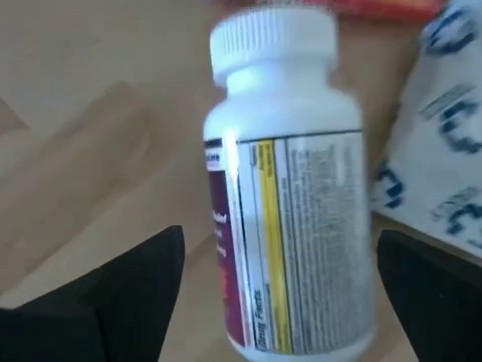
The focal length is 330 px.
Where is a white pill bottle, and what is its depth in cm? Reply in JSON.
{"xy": [284, 181], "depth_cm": 11.1}
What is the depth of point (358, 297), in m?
0.12
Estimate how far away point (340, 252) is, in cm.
11.7
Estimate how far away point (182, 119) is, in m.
0.17
